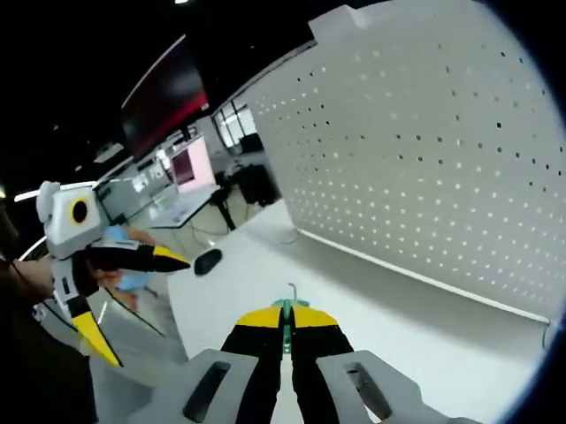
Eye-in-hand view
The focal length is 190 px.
1. Next: pixel [378, 91] or pixel [409, 271], which is closer to the camera?
pixel [378, 91]
2. Next: pixel [347, 189] or pixel [183, 93], which is closer to the camera?
pixel [347, 189]
3. Next: pixel [408, 217] or pixel [326, 145], which is closer to the camera?
pixel [408, 217]
4. Along the viewing direction, how far away is pixel [148, 182] (millimeters)? No need to be exact. Digits only.
4717
5. how far pixel [408, 217] from pixel [148, 182]
Use millimeters. No need to be exact. Digits only.
6528
